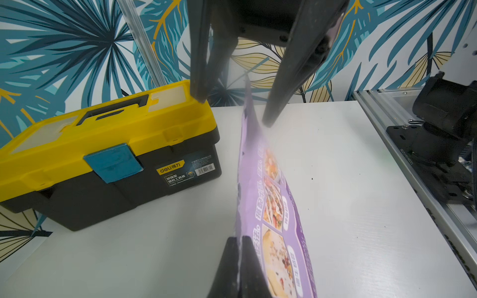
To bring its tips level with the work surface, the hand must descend 194 millimeters.
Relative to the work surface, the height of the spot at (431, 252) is 0 millimeters.
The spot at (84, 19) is 325 millimeters above the work surface.
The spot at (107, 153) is 152 millimeters above the work surface.
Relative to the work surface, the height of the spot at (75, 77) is 220 millimeters.
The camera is 292 millimeters above the work surface.
